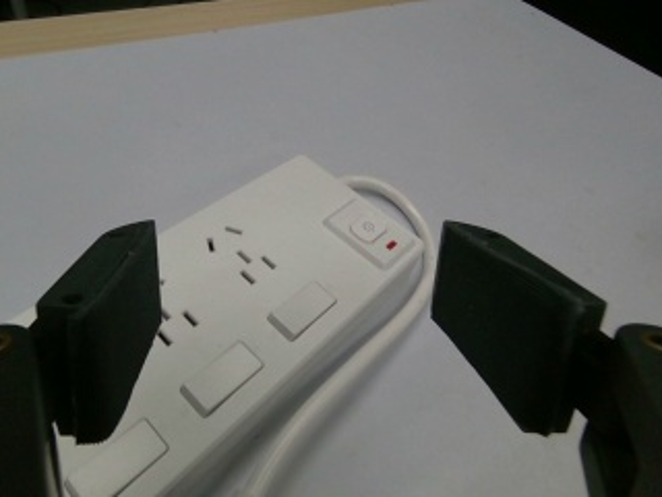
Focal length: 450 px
**Question:** If you measured the switch @ column 228, row 373 with a tape, what would you get along its longest side in millimetres? Return JSON.
**Answer:** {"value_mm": 28}

**Question:** Planning a pinch grasp: is the switch @ column 228, row 373 narrower than the 30 mm finger gap? Return JSON.
**Answer:** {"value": true}

**Question:** Out of the power strip @ column 286, row 261 and the switch @ column 228, row 373, which is closer in? Return JSON.
**Answer:** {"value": "switch"}

